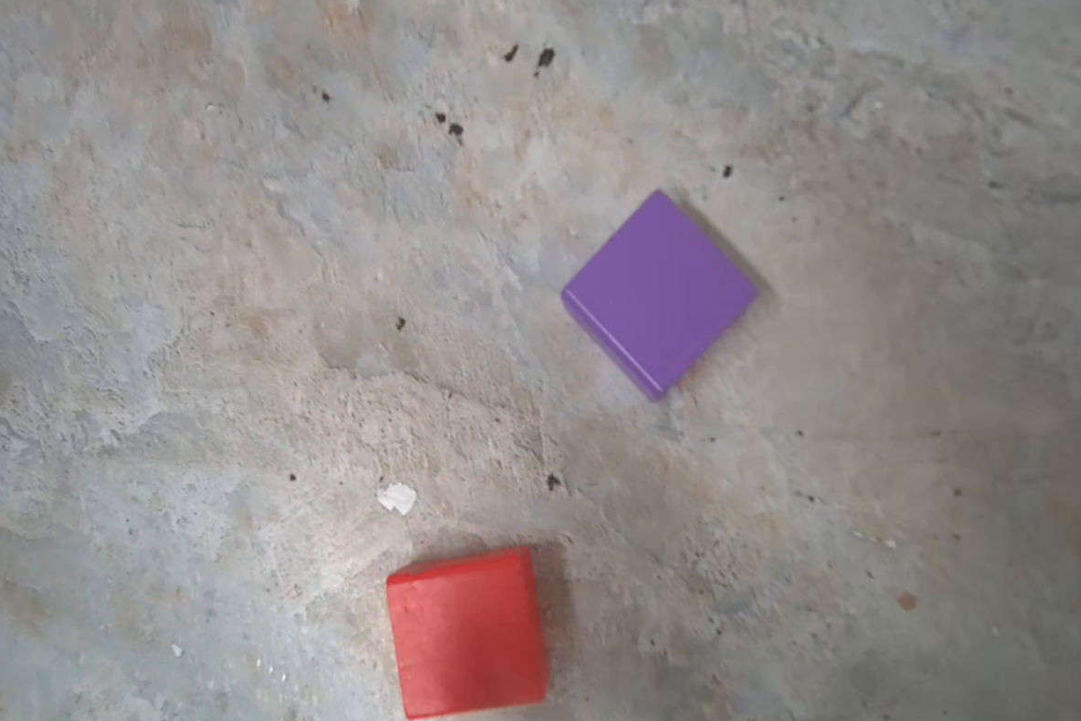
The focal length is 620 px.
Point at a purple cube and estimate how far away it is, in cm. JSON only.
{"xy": [659, 293], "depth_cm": 13.3}
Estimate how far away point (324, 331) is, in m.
0.154
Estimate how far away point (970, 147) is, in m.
0.140
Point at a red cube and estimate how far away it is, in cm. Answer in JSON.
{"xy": [468, 633], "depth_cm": 13.3}
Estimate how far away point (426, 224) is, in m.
0.153
